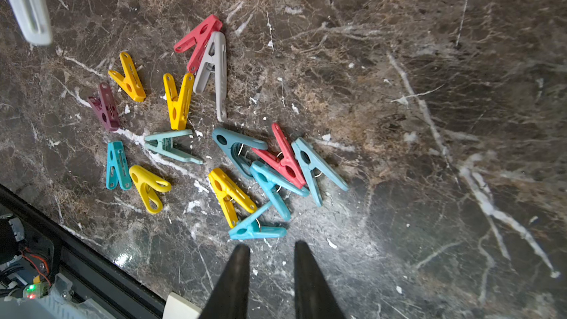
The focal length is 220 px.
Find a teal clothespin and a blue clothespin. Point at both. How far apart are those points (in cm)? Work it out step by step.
Teal clothespin: pixel (117, 175), depth ≈ 26.3 cm
Blue clothespin: pixel (310, 160), depth ≈ 19.1 cm
Difference across the image ≈ 21.6 cm
Depth difference = 26.3 − 19.1 = 7.2 cm
Straight-line distance = √(difference across the image² + depth difference²) = √(21.6² + 7.2²) = 22.8 cm
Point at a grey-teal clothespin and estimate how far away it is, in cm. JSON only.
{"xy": [268, 177], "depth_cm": 19.7}
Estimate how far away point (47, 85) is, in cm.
32.3
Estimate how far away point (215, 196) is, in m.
0.23
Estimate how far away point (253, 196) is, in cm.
21.7
